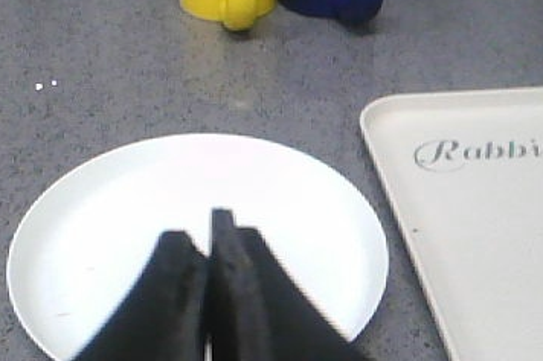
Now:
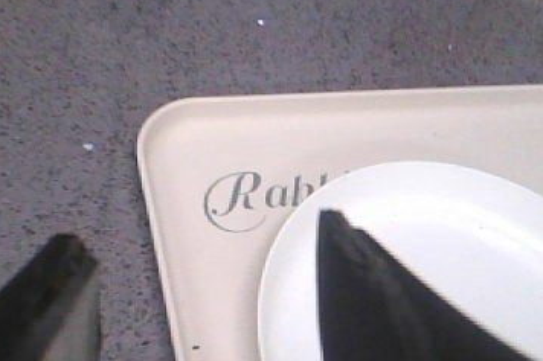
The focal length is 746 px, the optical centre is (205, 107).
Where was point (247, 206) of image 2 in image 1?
[449, 158]
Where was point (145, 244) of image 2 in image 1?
[371, 179]
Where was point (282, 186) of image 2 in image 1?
[477, 147]
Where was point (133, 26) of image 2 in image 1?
[350, 68]
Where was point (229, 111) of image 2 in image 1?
[429, 106]
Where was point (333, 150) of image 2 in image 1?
[517, 127]
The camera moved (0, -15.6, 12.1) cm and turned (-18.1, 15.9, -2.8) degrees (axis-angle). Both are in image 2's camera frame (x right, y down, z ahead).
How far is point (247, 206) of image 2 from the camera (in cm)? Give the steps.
Same point in image 1: (449, 158)
Lens distortion: small
With the camera's turn undone = (449, 158) rotated by (18.1, -15.9, 2.8) degrees = (239, -73)
Disparity in y = -73 − 206 = -279 px
Pixels from centre = -73 − 107 = -180 px
Depth = (focal length × move down − pixels from centre × move ahead) / disparity = (746 × (-15.6) − (-180) × 12.1) / (-279) = (-11637.6 − (-2178)) / (-279) = -9459.6 / (-279) = 33.9 cm
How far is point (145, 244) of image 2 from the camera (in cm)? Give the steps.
Same point in image 1: (371, 179)
Lens distortion: small
With the camera's turn undone = (371, 179) rotated by (18.1, -15.9, 2.8) degrees = (163, -57)
Disparity in y = -57 − 244 = -301 px
Pixels from centre = -57 − 107 = -164 px
Depth = (focal length × move down − pixels from centre × move ahead) / disparity = (746 × (-15.6) − (-164) × 12.1) / (-301) = (-11637.6 − (-1984.4)) / (-301) = -9653.2 / (-301) = 32.1 cm
